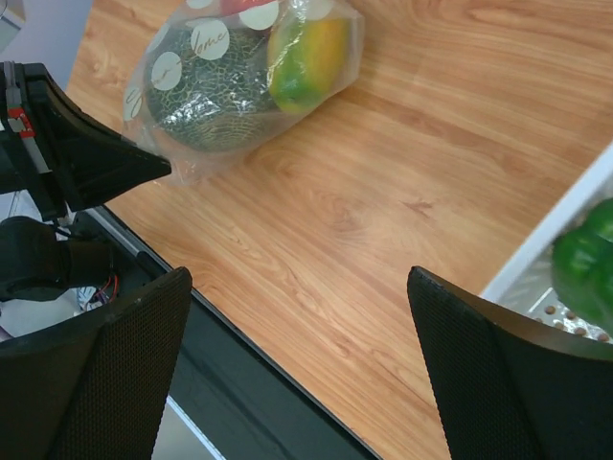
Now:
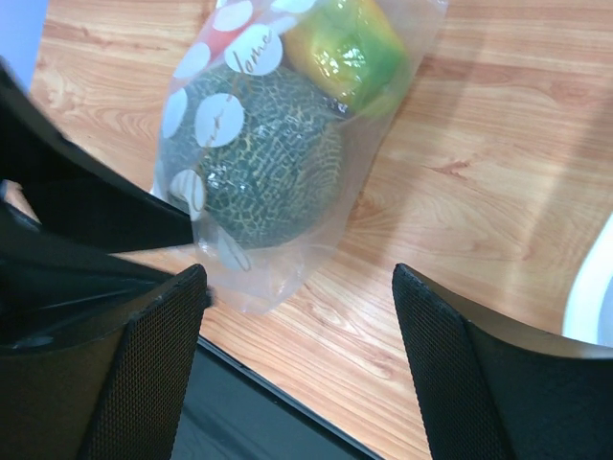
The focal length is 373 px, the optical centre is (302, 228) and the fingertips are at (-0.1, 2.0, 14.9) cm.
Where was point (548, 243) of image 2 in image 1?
[476, 279]
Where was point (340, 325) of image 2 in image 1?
[315, 310]
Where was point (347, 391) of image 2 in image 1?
[313, 360]
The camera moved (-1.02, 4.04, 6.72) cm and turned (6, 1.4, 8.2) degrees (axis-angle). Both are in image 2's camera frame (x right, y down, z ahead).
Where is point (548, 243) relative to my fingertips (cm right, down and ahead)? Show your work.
Match in image 1: (476, 279)
Lens distortion: small
Corrected for the turn = (476, 279) rotated by (-6, -1.4, -8.2) degrees = (476, 293)
Shift in x = 476 − 548 = -72 px
Pixels from centre = 476 − 302 = 174 px
Depth = (focal length × move right − pixels from centre × move ahead) ÷ shift = (373 × (-1.02) − 174 × 6.72) ÷ (-72) = (-380.46 − 1169.28) ÷ (-72) = -1549.74 ÷ (-72) = 21.5 cm
Right of the camera ≈ 14.4 cm
Down from the camera ≈ 0.9 cm
Offset = (right, down, depth) − fingertips = (14.4, 0.9, 21.5) − (-0.1, 2.0, 14.9) = (14.5, -1.1, 6.6) cm
Would the fingertips close on that exact spot? no
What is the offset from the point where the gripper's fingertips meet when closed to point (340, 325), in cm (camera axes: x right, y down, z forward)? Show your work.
Match in image 1: (315, 310)
Lens distortion: small
Corrected for the turn = (315, 310) rotated by (-6, -1.4, -8.2) degrees = (321, 350)
Shift in y = 350 − 325 = 25 px
Pixels from centre = 350 − 228 = 122 px
Depth = (focal length × move down − pixels from centre × move ahead) ÷ shift = (373 × 4.04 − 122 × 6.72) ÷ 25 = (1506.92 − 819.84) ÷ 25 = 687.08 ÷ 25 = 27.5 cm
Right of the camera = (x − centre x) × depth ÷ focal length = (340 − 302) × 27.5 ÷ 373 = 2.8 cm
Down from the camera = (y − centre y) × depth ÷ focal length = (325 − 228) × 27.5 ÷ 373 = 7.2 cm
Offset = (right, down, depth) − fingertips = (2.8, 7.2, 27.5) − (-0.1, 2.0, 14.9) = (2.9, 5.2, 12.6) cm
Would the fingertips close on that exact spot? no
